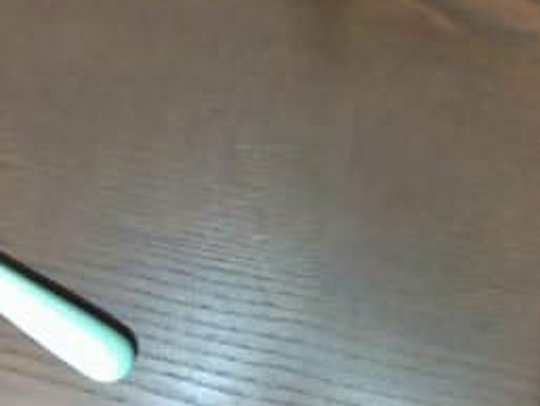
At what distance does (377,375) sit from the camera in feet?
0.959

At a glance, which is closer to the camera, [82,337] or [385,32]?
[385,32]

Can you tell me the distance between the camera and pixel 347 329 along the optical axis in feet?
0.954

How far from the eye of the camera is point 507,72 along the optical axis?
10.68 inches

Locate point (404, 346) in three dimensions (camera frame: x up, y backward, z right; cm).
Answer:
(-6.2, -29.0, 5.8)

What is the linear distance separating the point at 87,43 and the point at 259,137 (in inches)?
2.87

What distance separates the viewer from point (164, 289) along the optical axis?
29.4cm

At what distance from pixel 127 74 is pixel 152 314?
0.096 metres

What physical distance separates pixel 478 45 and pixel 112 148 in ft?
0.496

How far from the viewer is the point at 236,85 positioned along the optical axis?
281 mm

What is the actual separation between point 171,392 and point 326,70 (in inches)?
5.90

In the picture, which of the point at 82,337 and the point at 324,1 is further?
the point at 82,337

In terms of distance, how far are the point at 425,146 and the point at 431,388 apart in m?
0.107

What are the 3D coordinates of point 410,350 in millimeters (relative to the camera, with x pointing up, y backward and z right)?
(-64, -290, 61)

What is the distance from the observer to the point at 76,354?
11.67 inches

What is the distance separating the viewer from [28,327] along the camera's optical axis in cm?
29.7

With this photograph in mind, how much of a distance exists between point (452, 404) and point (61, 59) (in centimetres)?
21.4

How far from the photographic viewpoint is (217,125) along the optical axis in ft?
0.929

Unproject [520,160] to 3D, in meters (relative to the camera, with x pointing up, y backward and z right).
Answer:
(0.018, -0.276, 0.105)

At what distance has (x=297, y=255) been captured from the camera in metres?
0.288
